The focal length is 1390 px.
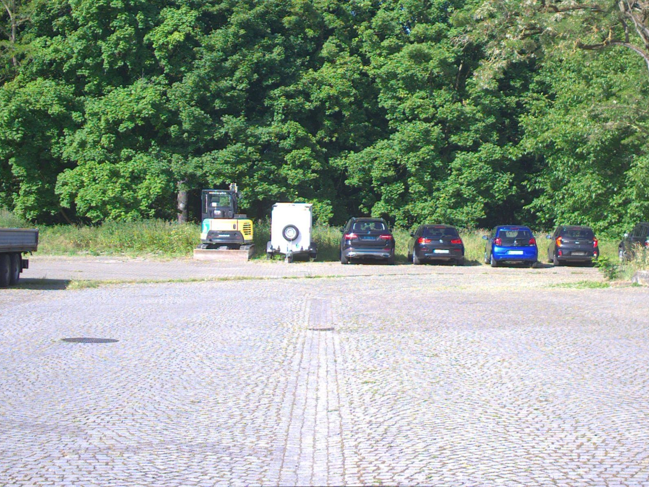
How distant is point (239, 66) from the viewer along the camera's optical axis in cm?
6034

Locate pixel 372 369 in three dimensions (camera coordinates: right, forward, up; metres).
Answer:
(0.52, 15.07, -1.36)

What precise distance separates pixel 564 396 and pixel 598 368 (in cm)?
246

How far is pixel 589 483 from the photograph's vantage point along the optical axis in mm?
8083

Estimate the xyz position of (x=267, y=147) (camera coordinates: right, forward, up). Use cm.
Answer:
(-245, 6020, 411)

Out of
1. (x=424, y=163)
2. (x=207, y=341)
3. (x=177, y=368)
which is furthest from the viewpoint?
(x=424, y=163)

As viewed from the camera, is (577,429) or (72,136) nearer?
(577,429)

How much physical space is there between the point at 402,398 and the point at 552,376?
2104 mm

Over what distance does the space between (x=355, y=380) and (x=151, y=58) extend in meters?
51.9

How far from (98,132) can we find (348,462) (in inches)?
2074

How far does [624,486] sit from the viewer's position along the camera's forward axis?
7.93m

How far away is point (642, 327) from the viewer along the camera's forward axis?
2013 centimetres

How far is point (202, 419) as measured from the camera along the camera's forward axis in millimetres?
10993

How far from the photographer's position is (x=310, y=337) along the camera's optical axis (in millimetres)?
19932

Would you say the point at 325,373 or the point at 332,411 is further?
the point at 325,373

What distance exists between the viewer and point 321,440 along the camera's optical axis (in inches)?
401

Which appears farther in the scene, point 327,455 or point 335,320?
point 335,320

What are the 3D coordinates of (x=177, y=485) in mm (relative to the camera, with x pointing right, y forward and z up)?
(-871, 8210, -1417)

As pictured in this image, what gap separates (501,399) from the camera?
39.7 ft

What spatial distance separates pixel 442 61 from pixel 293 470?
5296 centimetres

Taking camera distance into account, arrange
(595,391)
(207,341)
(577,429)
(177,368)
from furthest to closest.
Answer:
(207,341)
(177,368)
(595,391)
(577,429)

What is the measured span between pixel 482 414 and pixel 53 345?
765 centimetres

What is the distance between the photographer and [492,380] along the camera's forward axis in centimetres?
1367
